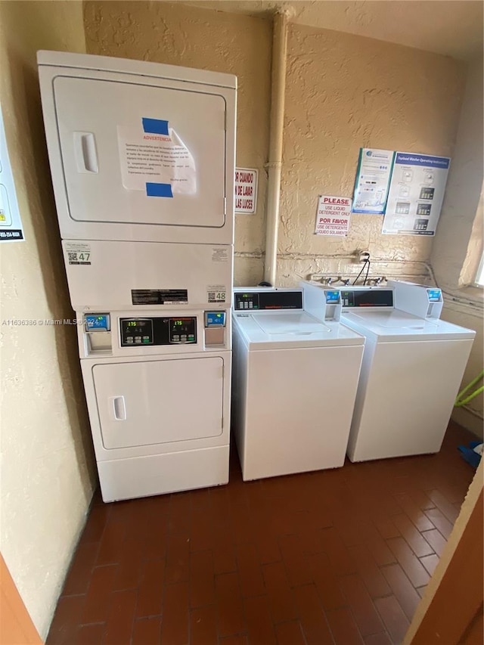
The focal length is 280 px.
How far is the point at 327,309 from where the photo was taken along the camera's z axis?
1.83 meters

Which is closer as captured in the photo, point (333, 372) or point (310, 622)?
point (310, 622)

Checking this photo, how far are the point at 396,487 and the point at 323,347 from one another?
3.44ft

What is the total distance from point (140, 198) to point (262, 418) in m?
1.28

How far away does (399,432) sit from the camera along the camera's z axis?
1891 mm

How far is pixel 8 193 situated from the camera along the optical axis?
95cm

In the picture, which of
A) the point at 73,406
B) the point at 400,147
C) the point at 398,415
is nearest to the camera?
the point at 73,406

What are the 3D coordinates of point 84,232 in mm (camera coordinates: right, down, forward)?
(-648, -370, 1151)

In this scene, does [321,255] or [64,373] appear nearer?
[64,373]

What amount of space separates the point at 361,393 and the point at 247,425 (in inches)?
30.1

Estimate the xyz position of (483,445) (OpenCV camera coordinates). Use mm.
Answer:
(1614, 823, 1870)

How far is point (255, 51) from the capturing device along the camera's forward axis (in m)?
1.85

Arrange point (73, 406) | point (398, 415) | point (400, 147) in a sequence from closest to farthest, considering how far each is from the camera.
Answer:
point (73, 406) < point (398, 415) < point (400, 147)

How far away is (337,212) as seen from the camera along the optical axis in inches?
87.8

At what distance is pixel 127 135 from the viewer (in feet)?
3.57

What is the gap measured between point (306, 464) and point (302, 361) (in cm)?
73

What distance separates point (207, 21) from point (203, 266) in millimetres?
1691

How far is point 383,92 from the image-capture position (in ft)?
6.80

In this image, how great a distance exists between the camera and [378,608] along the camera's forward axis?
118 cm

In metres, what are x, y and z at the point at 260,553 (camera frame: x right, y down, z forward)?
(0.09, 1.12, 1.36)

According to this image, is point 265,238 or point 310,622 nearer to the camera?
point 310,622

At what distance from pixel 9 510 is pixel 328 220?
95.1 inches

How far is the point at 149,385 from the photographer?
141cm
